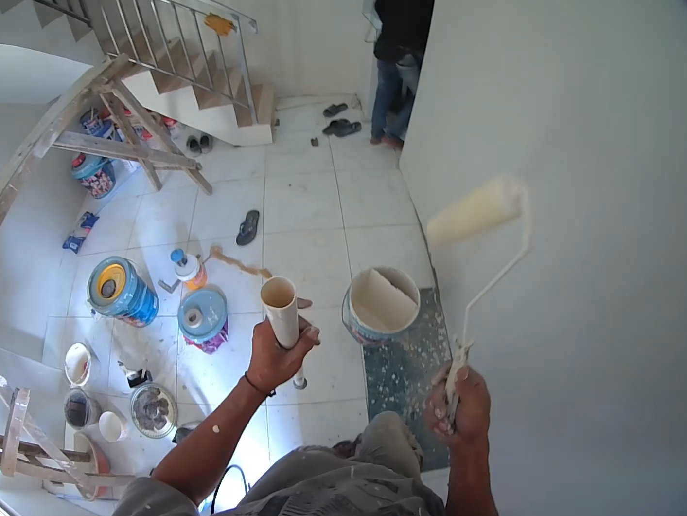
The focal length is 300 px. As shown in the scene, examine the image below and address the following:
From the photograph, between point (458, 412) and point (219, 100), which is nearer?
point (458, 412)

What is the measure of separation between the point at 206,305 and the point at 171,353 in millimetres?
356

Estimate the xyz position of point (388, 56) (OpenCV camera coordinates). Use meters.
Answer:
(0.312, -1.256, 1.552)

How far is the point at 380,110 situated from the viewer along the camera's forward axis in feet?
6.90

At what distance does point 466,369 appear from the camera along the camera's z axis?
1.108 ft

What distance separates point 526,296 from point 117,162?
3234 mm

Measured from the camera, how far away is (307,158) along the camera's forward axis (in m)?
2.18

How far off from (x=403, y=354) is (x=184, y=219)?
1645 millimetres

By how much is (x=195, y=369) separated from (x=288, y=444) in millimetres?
635

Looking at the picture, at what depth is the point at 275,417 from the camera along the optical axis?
130.7 centimetres

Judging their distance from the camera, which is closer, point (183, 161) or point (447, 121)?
point (447, 121)

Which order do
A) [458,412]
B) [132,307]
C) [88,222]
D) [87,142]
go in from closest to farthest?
[458,412] → [87,142] → [132,307] → [88,222]

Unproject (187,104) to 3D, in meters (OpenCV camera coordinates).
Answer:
(-1.164, -1.202, 1.849)

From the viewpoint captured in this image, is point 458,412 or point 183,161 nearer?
point 458,412

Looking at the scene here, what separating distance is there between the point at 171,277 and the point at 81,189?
1433 millimetres

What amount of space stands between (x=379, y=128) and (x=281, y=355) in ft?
7.19

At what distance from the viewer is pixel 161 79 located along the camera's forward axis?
1.60 meters

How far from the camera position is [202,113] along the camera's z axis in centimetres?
192.9

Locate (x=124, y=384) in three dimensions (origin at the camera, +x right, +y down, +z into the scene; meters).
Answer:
(-1.232, 0.719, 1.253)

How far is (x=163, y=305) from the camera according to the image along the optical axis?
5.110 feet

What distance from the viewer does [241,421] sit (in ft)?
1.22

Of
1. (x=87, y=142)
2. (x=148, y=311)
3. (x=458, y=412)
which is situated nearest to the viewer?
(x=458, y=412)

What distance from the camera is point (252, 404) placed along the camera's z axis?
38.0 centimetres
